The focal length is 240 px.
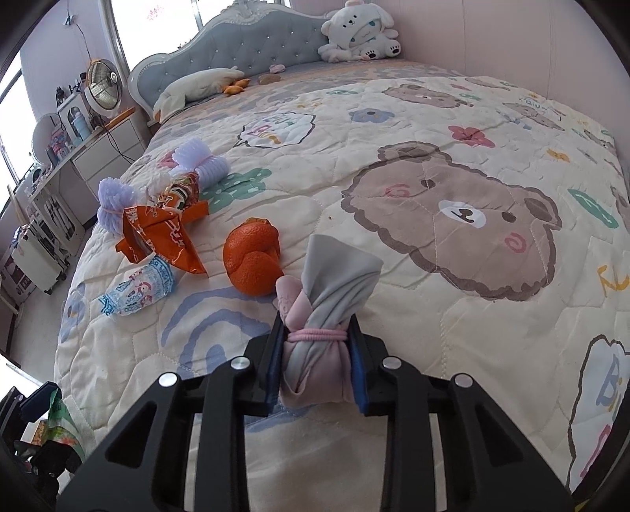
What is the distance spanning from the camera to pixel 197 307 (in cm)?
15.9

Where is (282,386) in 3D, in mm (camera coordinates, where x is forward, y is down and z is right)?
(91, 55, -15)

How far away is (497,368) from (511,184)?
0.714ft

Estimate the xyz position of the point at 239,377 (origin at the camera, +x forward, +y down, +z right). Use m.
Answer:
(0.072, 0.041, -0.026)

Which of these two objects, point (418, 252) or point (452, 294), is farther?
point (418, 252)

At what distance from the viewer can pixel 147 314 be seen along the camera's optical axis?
15.5 cm

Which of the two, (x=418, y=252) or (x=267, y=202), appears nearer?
(x=418, y=252)

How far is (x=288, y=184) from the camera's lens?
0.25 metres

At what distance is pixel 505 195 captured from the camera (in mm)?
190

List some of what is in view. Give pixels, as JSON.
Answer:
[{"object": "pink band", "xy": [317, 334]}]

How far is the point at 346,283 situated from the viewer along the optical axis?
0.11 meters

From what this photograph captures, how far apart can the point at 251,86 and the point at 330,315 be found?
4.881ft

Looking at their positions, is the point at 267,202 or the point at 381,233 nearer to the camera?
the point at 381,233

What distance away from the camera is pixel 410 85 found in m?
0.55

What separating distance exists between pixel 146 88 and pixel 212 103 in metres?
0.92

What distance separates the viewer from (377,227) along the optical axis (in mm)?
187

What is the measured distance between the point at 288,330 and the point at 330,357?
24mm

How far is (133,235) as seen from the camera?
0.500 feet
